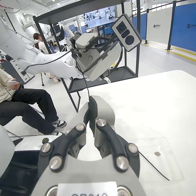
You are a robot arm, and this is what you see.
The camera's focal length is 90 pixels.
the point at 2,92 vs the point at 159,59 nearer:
the point at 2,92
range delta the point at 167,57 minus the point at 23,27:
-0.63 m
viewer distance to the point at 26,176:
0.47 m
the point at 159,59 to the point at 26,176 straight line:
1.94 m
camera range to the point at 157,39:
1.51 m
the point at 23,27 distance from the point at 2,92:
2.48 m
